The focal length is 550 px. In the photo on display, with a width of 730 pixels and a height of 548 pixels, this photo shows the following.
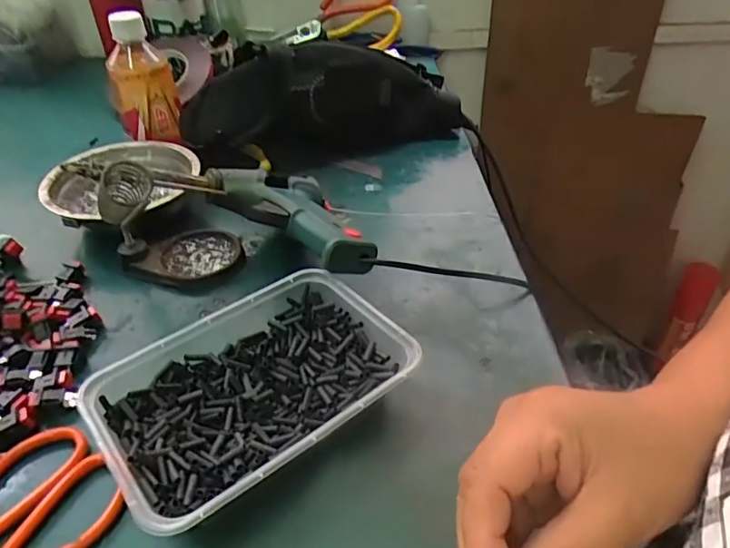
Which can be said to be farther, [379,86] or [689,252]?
[689,252]

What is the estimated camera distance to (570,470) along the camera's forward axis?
0.200 metres

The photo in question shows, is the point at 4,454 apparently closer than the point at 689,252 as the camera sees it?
Yes

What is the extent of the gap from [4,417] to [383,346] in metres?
0.221

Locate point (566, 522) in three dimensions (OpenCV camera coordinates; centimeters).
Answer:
(7.1, 8.7, 19.2)

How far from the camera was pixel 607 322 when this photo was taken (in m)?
1.048

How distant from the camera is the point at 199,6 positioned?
0.714m

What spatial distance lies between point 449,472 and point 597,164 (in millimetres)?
707

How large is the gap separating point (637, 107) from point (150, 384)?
2.580 ft

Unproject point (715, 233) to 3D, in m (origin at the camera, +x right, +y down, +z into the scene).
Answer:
(0.611, -0.070, 0.949)

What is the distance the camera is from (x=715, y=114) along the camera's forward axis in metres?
0.812

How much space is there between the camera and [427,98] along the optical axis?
57.4 cm

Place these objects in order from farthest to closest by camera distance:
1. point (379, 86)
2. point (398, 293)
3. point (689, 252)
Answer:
point (689, 252) > point (379, 86) > point (398, 293)

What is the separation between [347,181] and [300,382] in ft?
0.813

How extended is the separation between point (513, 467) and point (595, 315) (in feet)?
3.040

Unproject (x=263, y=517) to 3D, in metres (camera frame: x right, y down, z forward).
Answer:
(-0.052, 0.124, 0.278)

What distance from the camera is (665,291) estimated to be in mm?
1015

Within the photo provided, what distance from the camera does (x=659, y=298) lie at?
102.3 centimetres

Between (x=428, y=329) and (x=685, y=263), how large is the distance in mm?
815

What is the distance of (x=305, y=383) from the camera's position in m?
0.330

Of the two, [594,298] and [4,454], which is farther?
[594,298]

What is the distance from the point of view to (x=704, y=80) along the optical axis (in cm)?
77.2

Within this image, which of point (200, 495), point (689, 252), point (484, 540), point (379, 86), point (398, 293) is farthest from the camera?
point (689, 252)
